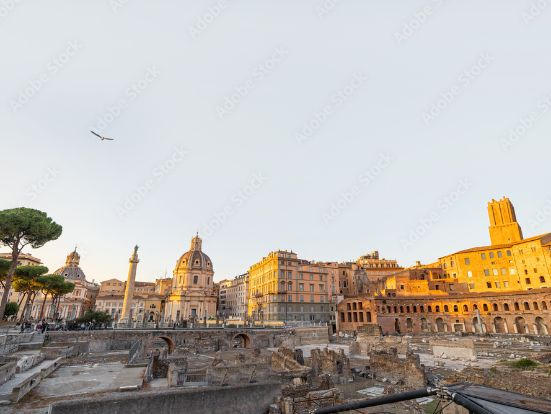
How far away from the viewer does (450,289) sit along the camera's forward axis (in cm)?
6471

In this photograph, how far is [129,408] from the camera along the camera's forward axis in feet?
31.2

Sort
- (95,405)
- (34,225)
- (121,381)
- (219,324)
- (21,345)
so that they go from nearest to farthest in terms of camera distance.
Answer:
(95,405) < (121,381) < (21,345) < (34,225) < (219,324)

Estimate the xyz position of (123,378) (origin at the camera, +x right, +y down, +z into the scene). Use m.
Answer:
(-8.03, 9.14, 16.50)

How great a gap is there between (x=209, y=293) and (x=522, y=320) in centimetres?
6342

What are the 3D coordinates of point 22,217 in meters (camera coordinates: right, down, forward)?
(-24.99, 1.09, 31.16)

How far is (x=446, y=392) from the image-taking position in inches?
153

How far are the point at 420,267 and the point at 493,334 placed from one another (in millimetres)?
26461

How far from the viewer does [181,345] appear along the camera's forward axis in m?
37.3

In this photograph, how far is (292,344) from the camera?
42343mm

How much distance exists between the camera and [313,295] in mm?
65183

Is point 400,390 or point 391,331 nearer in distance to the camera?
point 400,390

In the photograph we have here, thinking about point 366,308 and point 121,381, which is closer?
point 121,381

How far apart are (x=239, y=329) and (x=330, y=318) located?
29.5 meters

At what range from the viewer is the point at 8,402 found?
12431 mm

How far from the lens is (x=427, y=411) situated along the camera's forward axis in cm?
1340

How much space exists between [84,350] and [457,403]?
34926 millimetres

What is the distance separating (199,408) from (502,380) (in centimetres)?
1363

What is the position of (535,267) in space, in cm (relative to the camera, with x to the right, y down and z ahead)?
(5012, 1168, 5672)

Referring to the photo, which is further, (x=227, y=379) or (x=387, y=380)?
(x=387, y=380)

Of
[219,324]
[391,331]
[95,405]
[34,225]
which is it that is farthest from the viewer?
[391,331]

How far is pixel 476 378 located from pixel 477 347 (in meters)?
24.1

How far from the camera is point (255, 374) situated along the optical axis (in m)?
17.2
